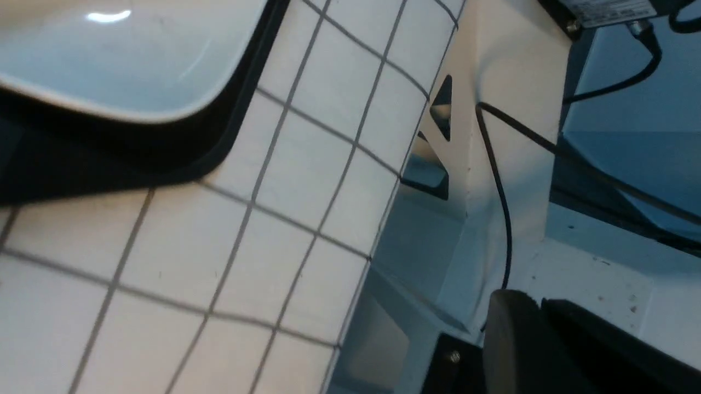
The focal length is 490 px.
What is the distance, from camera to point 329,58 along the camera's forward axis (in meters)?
0.241

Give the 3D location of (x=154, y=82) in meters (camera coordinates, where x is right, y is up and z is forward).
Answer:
(-0.072, 0.044, 0.180)

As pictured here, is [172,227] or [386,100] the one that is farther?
[386,100]

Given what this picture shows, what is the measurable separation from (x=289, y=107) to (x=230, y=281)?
8.4 cm

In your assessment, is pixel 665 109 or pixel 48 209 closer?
pixel 48 209

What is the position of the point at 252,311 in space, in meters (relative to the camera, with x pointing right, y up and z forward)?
(-0.046, -0.050, 0.227)

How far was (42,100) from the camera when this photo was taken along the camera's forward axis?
16.0 centimetres

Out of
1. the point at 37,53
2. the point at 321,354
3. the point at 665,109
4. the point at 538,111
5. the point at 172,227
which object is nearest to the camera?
the point at 37,53

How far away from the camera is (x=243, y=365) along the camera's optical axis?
22.7 centimetres

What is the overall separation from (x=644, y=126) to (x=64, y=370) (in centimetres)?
97.7

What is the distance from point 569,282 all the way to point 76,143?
1.251ft

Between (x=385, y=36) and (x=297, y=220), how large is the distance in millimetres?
108

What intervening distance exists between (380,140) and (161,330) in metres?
0.139

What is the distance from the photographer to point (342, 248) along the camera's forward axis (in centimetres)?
25.3

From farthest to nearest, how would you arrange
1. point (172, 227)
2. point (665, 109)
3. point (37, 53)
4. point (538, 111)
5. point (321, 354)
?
point (665, 109), point (538, 111), point (321, 354), point (172, 227), point (37, 53)

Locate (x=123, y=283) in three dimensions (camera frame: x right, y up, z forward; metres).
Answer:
(-0.090, -0.031, 0.195)

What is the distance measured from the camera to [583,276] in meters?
0.414

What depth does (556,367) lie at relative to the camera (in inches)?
3.50

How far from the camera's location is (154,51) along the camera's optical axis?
0.185m

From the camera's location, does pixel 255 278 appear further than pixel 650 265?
No

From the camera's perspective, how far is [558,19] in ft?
1.126

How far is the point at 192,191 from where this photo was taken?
8.16 inches

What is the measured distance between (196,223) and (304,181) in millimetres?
55
